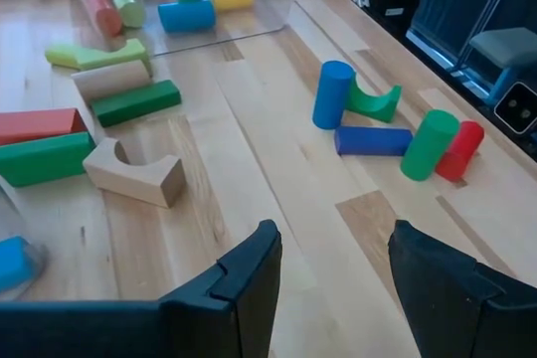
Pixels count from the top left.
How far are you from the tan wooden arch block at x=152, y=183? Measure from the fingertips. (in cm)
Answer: ~16.2 cm
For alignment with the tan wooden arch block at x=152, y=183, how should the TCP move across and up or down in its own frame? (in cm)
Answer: left by 11.6 cm, then down by 2.1 cm
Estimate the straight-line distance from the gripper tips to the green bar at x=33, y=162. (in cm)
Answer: ~23.9 cm
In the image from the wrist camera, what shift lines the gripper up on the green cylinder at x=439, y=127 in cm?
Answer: right by 9.7 cm, then up by 0.9 cm
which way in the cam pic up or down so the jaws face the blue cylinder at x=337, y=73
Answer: up
